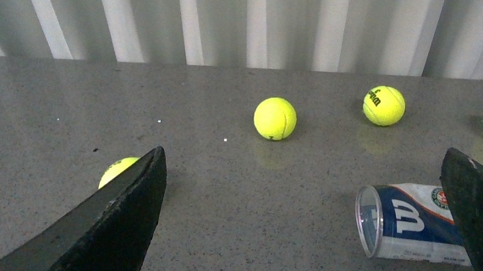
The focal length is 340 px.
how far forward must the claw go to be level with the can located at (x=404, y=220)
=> 15.1 centimeters
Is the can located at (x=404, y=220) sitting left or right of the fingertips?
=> right
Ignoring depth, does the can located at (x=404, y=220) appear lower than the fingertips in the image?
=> yes
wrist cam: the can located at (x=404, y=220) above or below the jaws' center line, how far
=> 21.4 centimeters down
